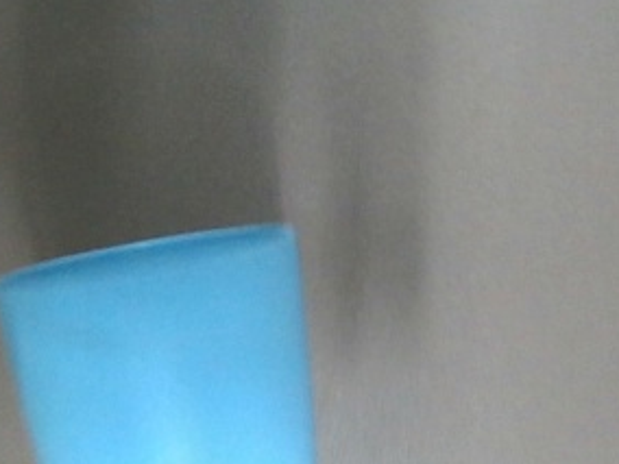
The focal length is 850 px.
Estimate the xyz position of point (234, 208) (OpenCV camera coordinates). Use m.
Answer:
(-0.021, -0.007, 0.236)

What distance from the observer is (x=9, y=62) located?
0.23 metres

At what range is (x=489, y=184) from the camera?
0.796ft

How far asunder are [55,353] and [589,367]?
15.9 centimetres

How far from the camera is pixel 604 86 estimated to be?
24.3cm

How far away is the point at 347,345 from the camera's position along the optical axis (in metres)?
0.24

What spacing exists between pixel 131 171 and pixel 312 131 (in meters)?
0.05

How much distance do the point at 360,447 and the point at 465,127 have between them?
0.10 m

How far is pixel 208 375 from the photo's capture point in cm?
16.9

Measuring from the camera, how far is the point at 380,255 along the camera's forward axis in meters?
0.24

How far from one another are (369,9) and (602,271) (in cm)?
10.1

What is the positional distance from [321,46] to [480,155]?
5.4cm

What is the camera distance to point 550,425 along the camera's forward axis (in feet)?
0.82

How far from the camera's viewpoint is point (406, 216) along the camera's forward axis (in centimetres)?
24.1

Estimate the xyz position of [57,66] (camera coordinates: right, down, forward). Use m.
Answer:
(-0.069, -0.045, 0.231)

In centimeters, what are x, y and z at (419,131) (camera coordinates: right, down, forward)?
(3.1, -2.8, 24.0)

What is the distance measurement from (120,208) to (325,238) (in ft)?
0.19

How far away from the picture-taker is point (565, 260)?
0.811ft
